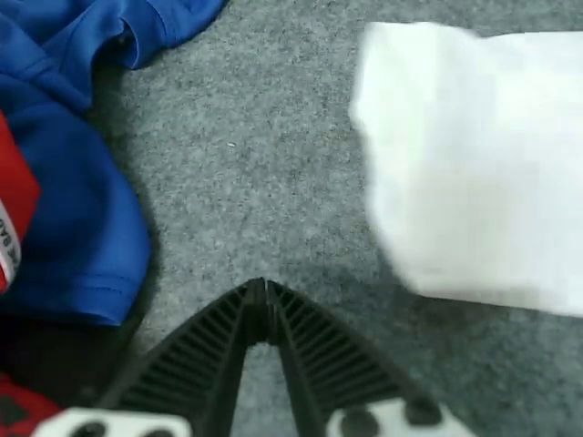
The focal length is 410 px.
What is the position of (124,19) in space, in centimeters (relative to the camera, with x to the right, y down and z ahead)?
(-7.6, -9.2, 19.0)

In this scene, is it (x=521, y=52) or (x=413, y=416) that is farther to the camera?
(x=521, y=52)

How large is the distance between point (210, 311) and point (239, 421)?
2.37 inches

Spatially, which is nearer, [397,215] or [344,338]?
[344,338]

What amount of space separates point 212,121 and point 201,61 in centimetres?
3.8

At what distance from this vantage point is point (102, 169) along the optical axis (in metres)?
0.176

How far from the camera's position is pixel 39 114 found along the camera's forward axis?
0.529 ft

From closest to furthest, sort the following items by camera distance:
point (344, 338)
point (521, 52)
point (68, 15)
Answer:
point (344, 338)
point (521, 52)
point (68, 15)

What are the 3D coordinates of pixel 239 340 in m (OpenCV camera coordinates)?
(-0.013, 0.031, 0.104)

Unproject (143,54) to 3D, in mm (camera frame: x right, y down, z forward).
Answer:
(-72, -81, 204)

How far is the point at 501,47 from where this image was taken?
0.187 m

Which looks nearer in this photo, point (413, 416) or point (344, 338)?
point (413, 416)

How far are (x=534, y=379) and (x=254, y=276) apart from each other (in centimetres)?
10.7

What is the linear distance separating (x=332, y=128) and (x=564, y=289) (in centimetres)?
11.1

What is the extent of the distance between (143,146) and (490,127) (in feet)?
0.515

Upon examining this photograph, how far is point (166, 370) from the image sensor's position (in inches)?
3.41

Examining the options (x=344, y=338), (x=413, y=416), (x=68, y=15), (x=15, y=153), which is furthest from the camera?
(x=68, y=15)

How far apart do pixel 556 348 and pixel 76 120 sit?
0.677 feet

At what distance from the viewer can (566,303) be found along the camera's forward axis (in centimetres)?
14.9

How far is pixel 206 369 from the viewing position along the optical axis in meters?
0.089

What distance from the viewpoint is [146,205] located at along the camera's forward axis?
0.183 m

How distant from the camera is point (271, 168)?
18.3 cm

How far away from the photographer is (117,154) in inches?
7.66
